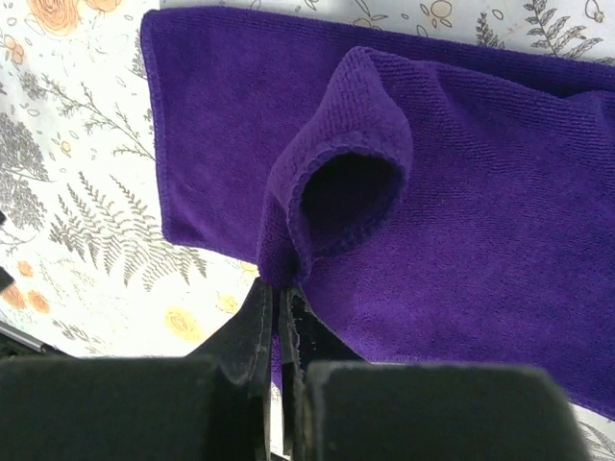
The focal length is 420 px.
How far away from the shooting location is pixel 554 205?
0.192 m

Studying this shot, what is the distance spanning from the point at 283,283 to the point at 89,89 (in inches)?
8.23

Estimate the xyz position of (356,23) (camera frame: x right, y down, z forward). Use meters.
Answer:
(0.022, -0.094, 0.192)

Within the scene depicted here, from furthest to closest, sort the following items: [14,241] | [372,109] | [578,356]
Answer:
[14,241] > [578,356] > [372,109]

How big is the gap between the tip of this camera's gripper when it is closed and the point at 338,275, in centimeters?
9.5

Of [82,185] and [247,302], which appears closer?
[247,302]

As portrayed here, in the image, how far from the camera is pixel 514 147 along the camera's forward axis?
184 millimetres

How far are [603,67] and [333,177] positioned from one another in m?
0.115

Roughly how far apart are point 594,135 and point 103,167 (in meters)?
0.280

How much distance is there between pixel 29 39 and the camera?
255 mm

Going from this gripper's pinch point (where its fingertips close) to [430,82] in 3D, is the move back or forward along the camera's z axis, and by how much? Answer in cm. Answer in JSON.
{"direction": "forward", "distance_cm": 2.8}

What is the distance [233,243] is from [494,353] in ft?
0.544

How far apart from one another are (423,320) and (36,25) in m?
0.296

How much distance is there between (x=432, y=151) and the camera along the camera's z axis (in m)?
0.193

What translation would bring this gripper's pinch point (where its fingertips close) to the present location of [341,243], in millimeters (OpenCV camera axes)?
(23, -15, 1)

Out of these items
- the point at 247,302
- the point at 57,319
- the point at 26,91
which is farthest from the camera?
the point at 57,319

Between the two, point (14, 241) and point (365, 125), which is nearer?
point (365, 125)

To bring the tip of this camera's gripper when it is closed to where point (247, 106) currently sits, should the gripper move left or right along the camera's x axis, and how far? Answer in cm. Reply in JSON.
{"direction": "left", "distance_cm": 2.2}

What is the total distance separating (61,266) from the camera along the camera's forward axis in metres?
0.353

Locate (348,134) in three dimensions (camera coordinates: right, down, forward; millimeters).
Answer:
(12, -29, 126)

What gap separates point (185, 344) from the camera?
1.122 ft

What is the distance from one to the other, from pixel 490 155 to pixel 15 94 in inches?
12.05

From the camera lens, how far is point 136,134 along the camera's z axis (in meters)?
0.261

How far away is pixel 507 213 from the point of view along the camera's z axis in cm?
19.9

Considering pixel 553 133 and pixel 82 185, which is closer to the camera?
pixel 553 133

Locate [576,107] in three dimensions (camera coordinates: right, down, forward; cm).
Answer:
(10.4, -4.8, 16.9)

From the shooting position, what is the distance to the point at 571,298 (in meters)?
0.211
